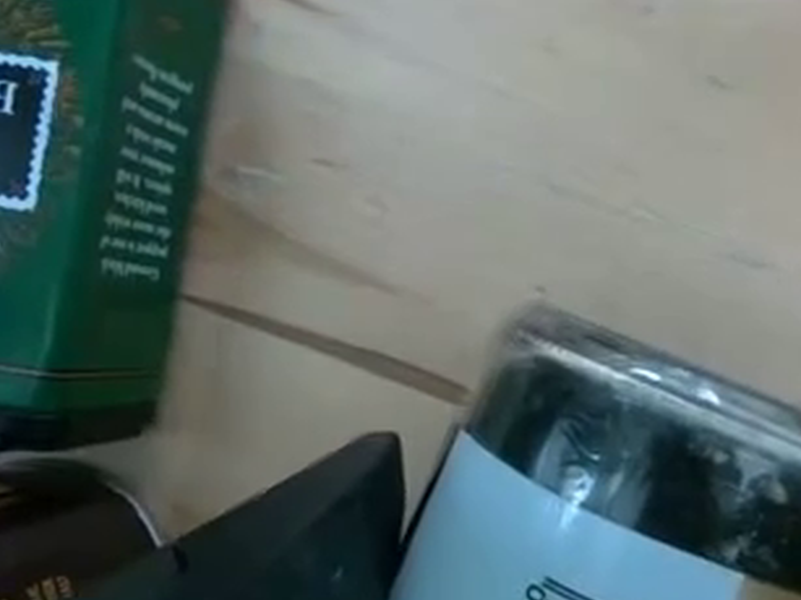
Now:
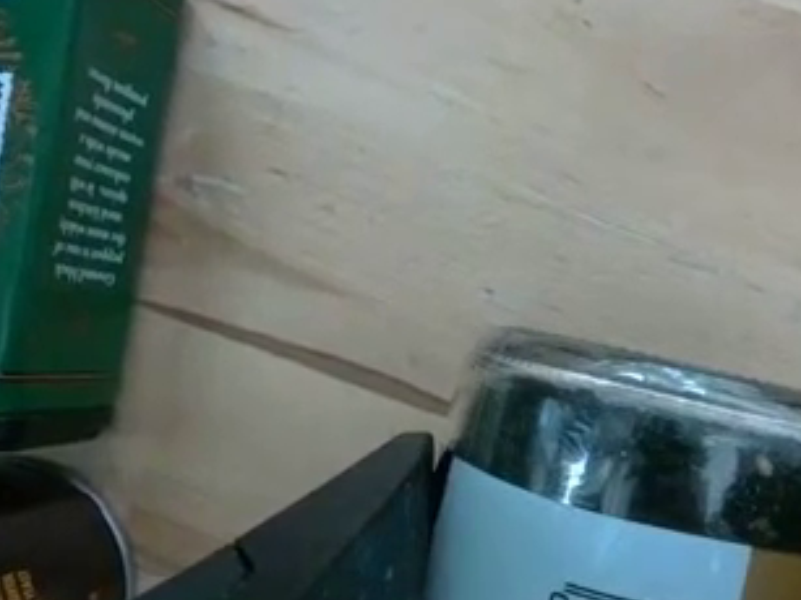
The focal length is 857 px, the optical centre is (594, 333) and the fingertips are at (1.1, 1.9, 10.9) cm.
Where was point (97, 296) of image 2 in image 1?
[142, 290]
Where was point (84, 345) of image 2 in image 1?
[128, 342]
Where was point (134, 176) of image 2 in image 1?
[179, 167]
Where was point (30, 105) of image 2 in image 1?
[75, 94]
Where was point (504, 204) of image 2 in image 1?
[555, 198]
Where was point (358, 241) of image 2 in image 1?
[405, 234]
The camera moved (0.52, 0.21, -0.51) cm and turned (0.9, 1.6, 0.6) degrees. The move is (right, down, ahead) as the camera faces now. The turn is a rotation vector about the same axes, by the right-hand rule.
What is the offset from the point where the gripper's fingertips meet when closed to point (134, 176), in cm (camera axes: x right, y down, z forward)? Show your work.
Same point in image 1: (179, 167)
Lens distortion: small
Corrected for the turn = (179, 167) rotated by (-0.9, -1.6, -0.6) degrees = (149, 183)
Shift in x = 149 − 134 = 15 px
Pixels from centre = 149 − 594 = -445 px
Depth = (focal length × move right − pixels from centre × move ahead) ÷ shift = (857 × 0.52 − (-445) × (-0.51)) ÷ 15 = (445.64 − 226.95) ÷ 15 = 218.69 ÷ 15 = 14.6 cm
Right of the camera = (x − centre x) × depth ÷ focal length = (134 − 594) × 14.6 ÷ 857 = -7.8 cm
Down from the camera = (y − centre y) × depth ÷ focal length = (176 − 333) × 14.6 ÷ 857 = -2.7 cm
Offset = (right, down, depth) − fingertips = (-7.8, -2.7, 14.6) − (1.1, 1.9, 10.9) = (-8.9, -4.6, 3.7) cm
Between the fingers? no
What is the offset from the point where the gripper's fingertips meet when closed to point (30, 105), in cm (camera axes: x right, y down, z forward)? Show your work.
Same point in image 1: (75, 94)
Lens distortion: small, but the shift is too small to rely on once the turn is undone
Depth by eye ≈ 11.7 cm
Right of the camera = (x − centre x) × depth ÷ focal length = (30 − 594) × 11.7 ÷ 857 = -7.7 cm
Down from the camera = (y − centre y) × depth ÷ focal length = (105 − 333) × 11.7 ÷ 857 = -3.1 cm
Offset = (right, down, depth) − fingertips = (-7.7, -3.1, 11.7) − (1.1, 1.9, 10.9) = (-8.8, -5.0, 0.8) cm
Between the fingers? no
